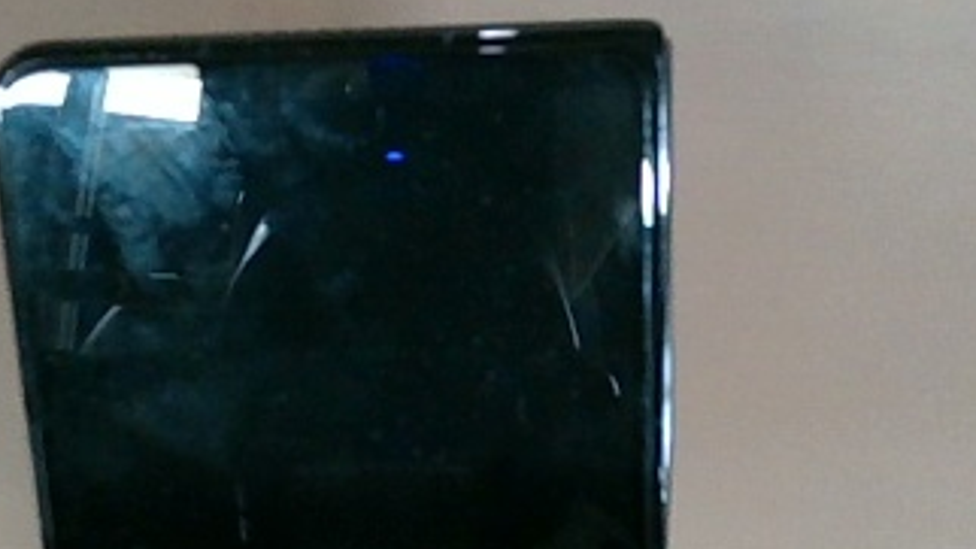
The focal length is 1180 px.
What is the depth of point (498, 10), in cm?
19.0
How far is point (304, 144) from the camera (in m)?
0.124
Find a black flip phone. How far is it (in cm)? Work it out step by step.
Location: (337, 277)
Edges: (41, 493), (665, 487)
Size in pixels = sqrt((665 - 41)^2 + (493 - 487)^2) = 624 px
Physical size ≈ 7.1 cm
Depth = focal length * physical size / size in pixels = 1180 * 7.1 / 624 = 13.4 cm
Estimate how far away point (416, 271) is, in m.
0.126
